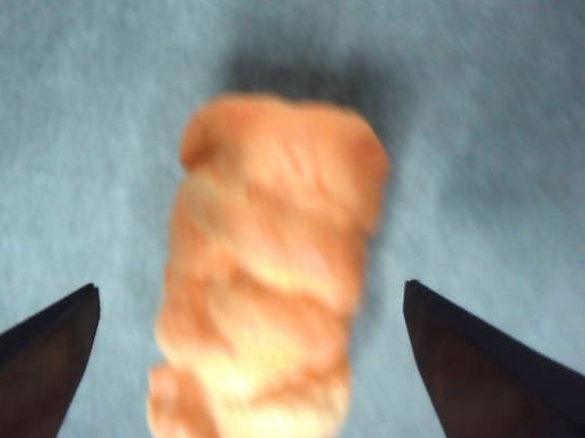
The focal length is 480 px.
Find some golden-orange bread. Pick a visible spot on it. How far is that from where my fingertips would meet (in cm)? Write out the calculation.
Where the fingertips would meet: pixel (255, 297), depth ≈ 12.3 cm
Golden-orange bread: pixel (268, 270), depth ≈ 11.4 cm
Ahead = object depth - fingertip depth = 11.4 - 12.3 = -0.9 cm
Right of the fingertips ≈ 0.3 cm
Down from the fingertips ≈ -0.9 cm
Total distance = sqrt(ahead^2 + right^2 + down^2) = sqrt((-0.9)^2 + 0.3^2 + (-0.9)^2) = 1.3 cm
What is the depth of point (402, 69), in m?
0.14
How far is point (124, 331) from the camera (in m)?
0.18
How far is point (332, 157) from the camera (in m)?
0.11
